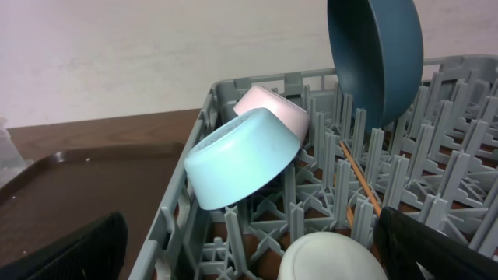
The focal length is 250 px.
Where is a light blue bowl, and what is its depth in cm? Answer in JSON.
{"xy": [243, 155], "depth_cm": 20.6}
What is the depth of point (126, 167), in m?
0.44
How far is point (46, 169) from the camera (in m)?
0.46
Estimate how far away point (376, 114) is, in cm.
33.0
